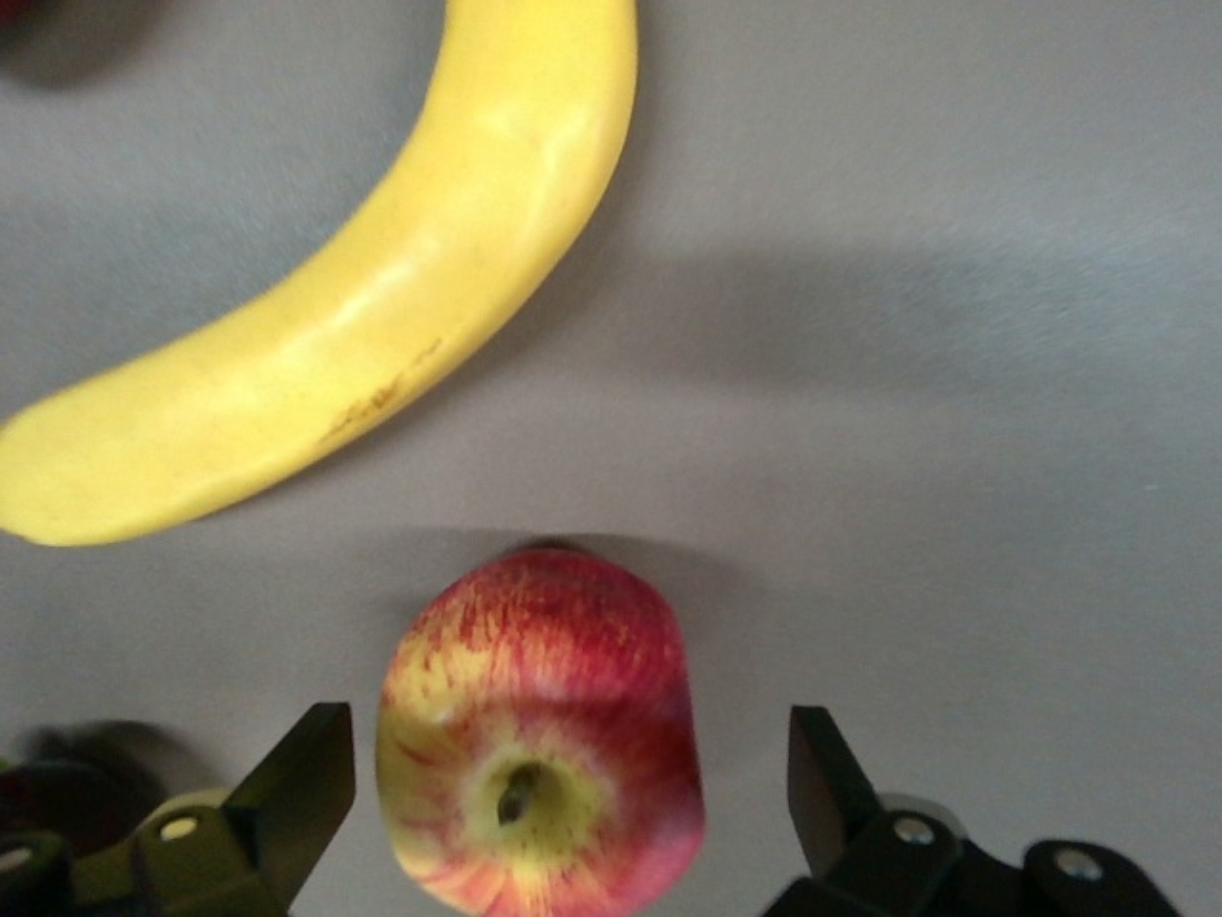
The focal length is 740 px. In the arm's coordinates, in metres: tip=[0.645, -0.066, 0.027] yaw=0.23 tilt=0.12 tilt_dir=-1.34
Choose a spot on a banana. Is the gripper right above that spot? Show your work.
Banana: at (155, 444)
Going straight down, the gripper lands at: (570, 746)
Gap right in the image: about -0.080 m
Gap up in the image: about 0.070 m
Image right, in the arm's axes = (cos(yaw), sin(yaw)) = (cos(0.23), sin(0.23)) = (0.974, 0.228)
Image up, in the arm's axes = (-sin(yaw), cos(yaw)) = (-0.228, 0.974)
Move = gap right * image right + gap up * image up = -0.080 * (0.974, 0.228) + 0.070 * (-0.228, 0.974) = (-0.094, 0.050) m
New position = tip + move = (0.645, -0.066) + (-0.094, 0.050) = (0.551, -0.016) m
Distance to move = sqrt((-0.094)^2 + 0.050^2) = 0.106 m
Lined up (within 0.02 m)? 0.106 >= 0.02, so no
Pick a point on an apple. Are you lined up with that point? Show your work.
Apple: at (541, 768)
Going straight down, the gripper lands at: (570, 746)
Gap right in the image: about -0.003 m
Gap up in the image: about 0.013 m (measured parallel to the ground, though from here the point appears below the landing spot)
Image right, in the arm's axes = (cos(yaw), sin(yaw)) = (cos(0.23), sin(0.23)) = (0.974, 0.228)
Image up, in the arm's axes = (-sin(yaw), cos(yaw)) = (-0.228, 0.974)
Move = gap right * image right + gap up * image up = -0.003 * (0.974, 0.228) + 0.013 * (-0.228, 0.974) = (-0.006, 0.012) m
New position = tip + move = (0.645, -0.066) + (-0.006, 0.012) = (0.639, -0.054) m
Distance to move = sqrt((-0.006)^2 + 0.012^2) = 0.013 m
Lined up (within 0.02 m)? 0.013 < 0.02, so yes
